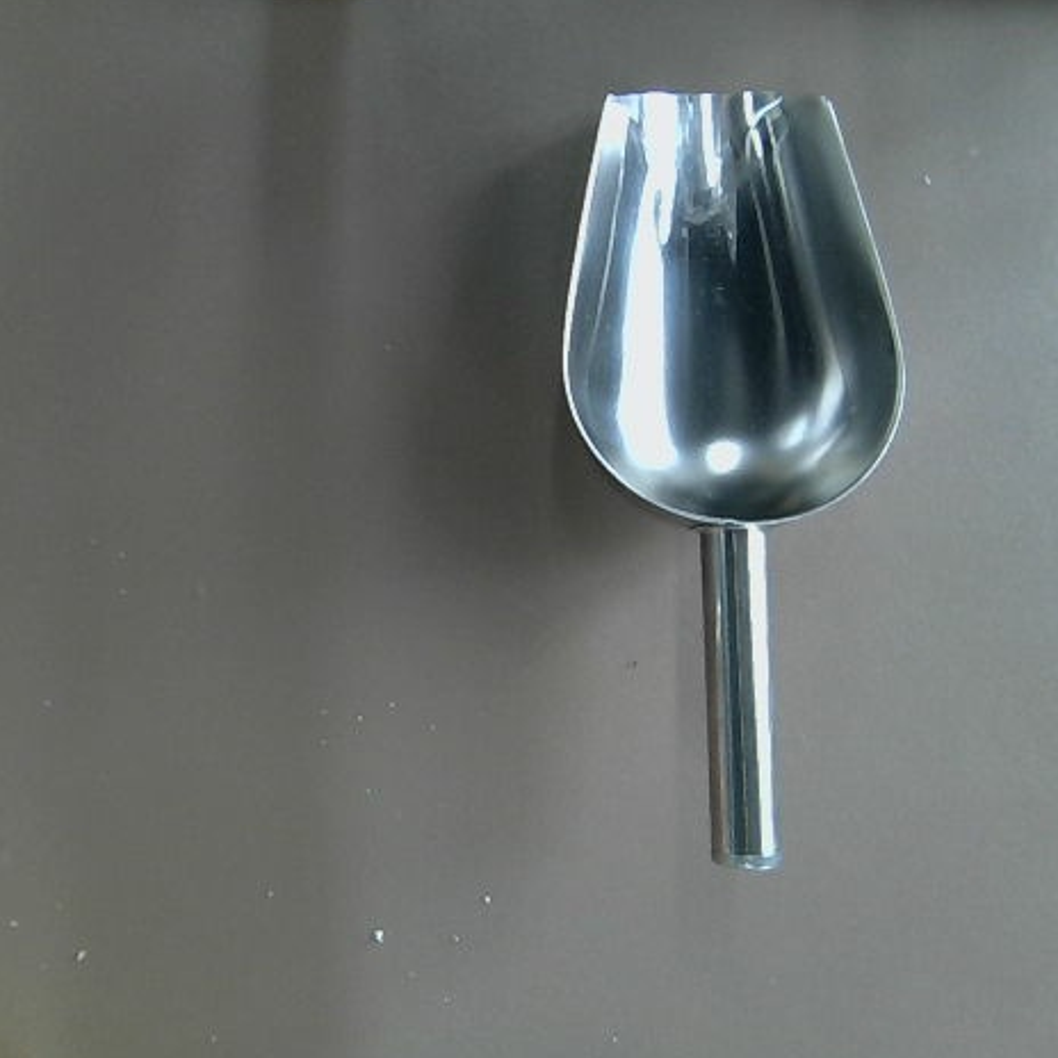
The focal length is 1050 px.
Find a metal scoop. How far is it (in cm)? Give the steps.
Location: (733, 329)
Endpoints: (734, 92), (734, 865)
Size in the image = 865 - 92 = 773 px
Physical size ≈ 23.2 cm
Depth = focal length · physical size / size in the image = 1050 · 23.2 / 773 = 31.5 cm
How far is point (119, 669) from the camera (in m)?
0.345
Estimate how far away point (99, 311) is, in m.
0.346
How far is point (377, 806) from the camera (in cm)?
34.3
